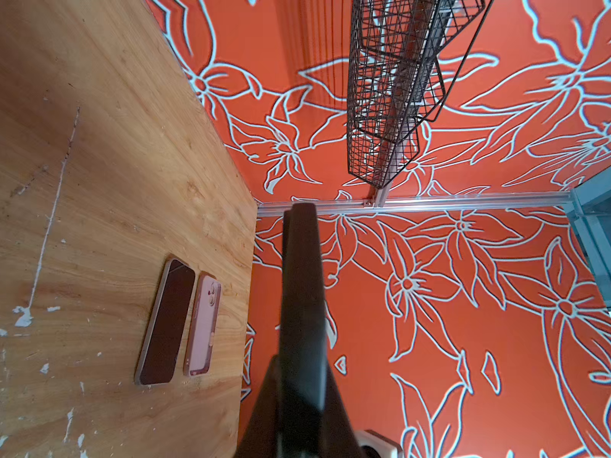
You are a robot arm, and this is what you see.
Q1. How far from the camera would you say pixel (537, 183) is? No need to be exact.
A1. 76 cm.

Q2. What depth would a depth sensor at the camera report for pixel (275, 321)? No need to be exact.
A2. 77 cm.

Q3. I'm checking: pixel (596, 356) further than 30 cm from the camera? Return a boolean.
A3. True

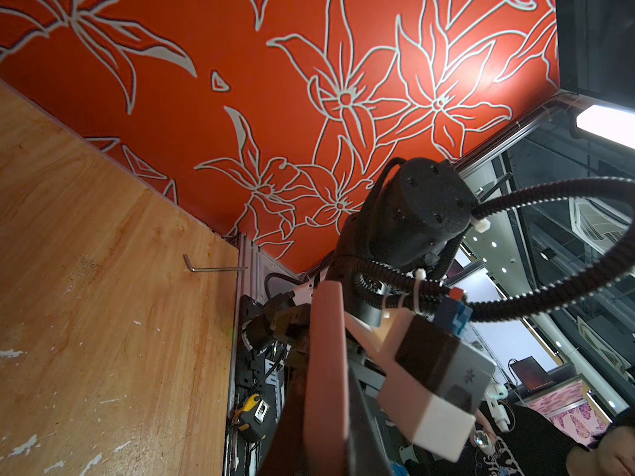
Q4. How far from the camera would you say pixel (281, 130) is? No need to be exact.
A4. 65 cm.

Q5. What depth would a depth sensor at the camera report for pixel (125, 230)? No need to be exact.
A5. 48 cm.

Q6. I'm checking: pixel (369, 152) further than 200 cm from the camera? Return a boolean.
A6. False

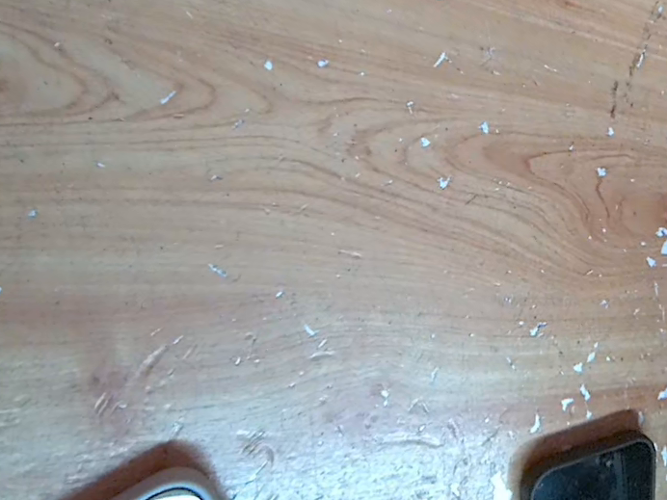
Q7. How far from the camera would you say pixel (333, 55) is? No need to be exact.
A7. 25 cm.

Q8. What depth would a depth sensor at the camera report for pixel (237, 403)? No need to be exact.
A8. 27 cm.

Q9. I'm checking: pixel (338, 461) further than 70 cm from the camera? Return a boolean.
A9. False

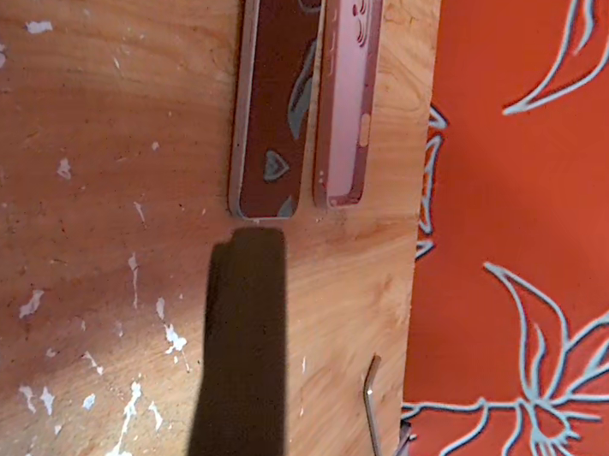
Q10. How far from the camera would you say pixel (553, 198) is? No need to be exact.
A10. 69 cm.

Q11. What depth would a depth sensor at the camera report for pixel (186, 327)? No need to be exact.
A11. 27 cm.

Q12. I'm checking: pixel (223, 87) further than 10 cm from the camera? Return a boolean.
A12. True

